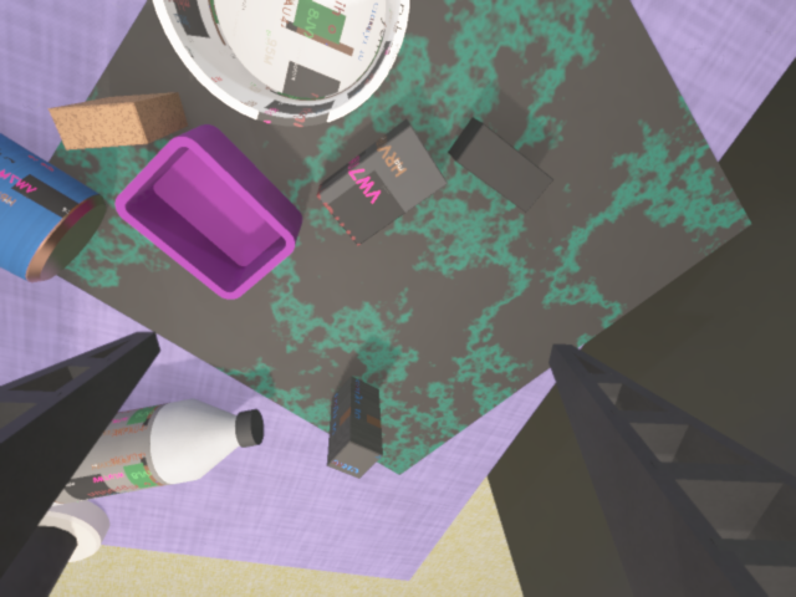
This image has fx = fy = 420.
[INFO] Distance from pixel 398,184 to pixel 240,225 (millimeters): 116
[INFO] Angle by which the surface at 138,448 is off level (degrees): 45
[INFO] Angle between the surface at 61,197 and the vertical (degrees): 19
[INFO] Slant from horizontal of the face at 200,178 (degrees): 0
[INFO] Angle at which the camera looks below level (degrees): 59
